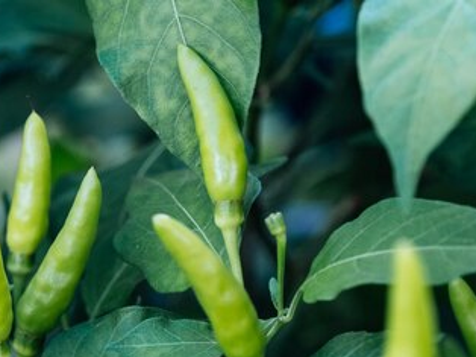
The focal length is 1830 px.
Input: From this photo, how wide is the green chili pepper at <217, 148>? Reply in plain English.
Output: Side to side, the width of the green chili pepper at <217, 148> is about 0.9 centimeters.
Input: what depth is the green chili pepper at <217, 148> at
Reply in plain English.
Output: The green chili pepper at <217, 148> appears at a camera distance of 39.7 centimeters.
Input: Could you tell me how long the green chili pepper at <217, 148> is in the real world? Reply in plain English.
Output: Lengthwise, the green chili pepper at <217, 148> comes in at around 5.2 centimeters.
